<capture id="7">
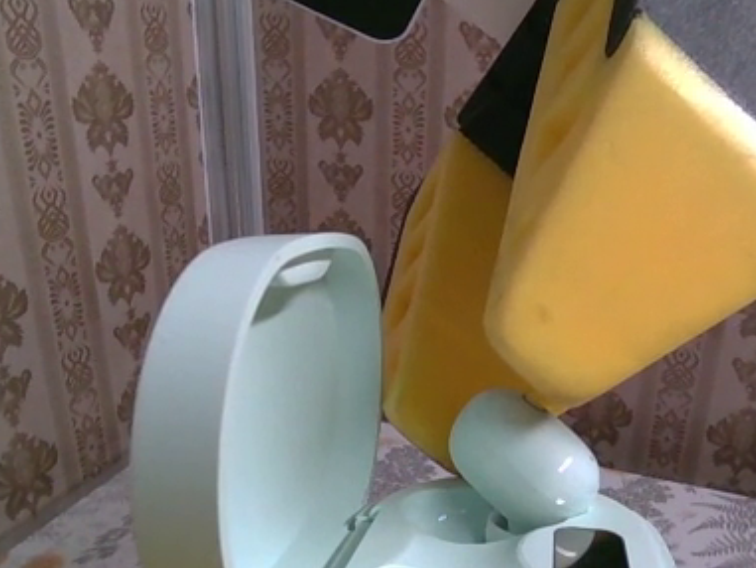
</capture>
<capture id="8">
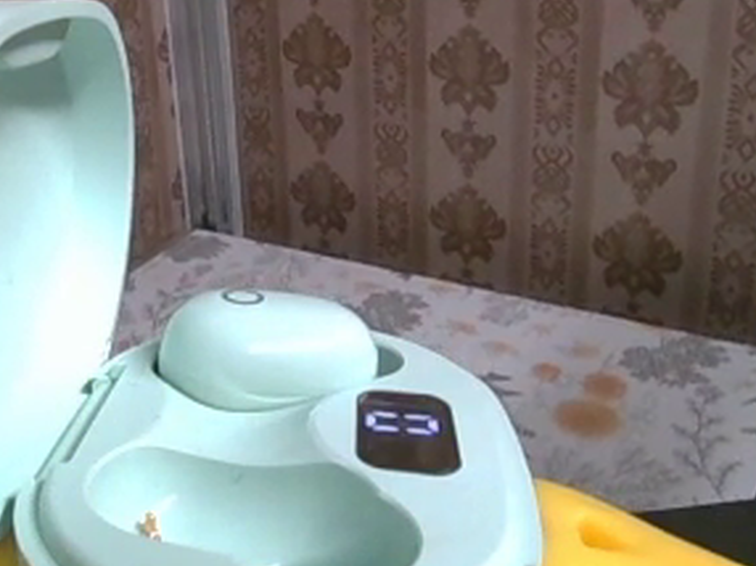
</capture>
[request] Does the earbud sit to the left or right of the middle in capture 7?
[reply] Right.
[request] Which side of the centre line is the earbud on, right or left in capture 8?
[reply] Left.
